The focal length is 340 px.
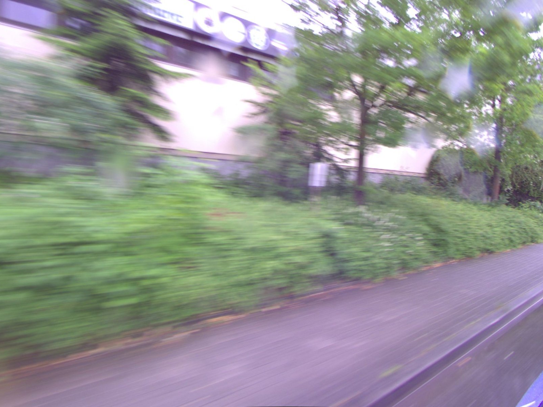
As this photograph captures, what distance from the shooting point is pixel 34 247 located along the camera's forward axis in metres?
3.03

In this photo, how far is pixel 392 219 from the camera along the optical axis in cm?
658

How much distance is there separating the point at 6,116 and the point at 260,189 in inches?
203

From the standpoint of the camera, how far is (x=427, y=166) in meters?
16.3

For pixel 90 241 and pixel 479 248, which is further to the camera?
pixel 479 248

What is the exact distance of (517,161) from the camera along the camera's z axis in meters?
14.2

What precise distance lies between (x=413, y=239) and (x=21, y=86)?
6.87 metres

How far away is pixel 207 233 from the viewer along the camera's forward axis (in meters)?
4.55

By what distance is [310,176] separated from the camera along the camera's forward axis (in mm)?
11213

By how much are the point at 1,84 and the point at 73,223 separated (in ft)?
9.34

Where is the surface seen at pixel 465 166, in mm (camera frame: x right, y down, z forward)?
(8161, -1497, 13779)

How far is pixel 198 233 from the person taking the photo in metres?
4.27

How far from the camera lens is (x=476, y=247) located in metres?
8.29

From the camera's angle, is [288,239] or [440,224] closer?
[288,239]

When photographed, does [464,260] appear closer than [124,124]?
No

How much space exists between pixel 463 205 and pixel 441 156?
238 inches

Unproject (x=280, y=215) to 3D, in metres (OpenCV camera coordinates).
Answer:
(0.14, 0.18, 5.31)

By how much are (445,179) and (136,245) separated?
14.7 metres

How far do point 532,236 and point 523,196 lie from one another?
26.1 ft

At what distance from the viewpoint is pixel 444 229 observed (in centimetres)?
763

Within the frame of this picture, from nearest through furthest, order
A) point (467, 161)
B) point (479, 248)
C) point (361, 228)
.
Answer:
point (361, 228) → point (479, 248) → point (467, 161)

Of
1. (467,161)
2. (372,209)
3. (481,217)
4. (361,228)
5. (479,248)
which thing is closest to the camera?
(361,228)

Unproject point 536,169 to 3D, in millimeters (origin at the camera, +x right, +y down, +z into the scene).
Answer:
(13611, -1693, 16664)
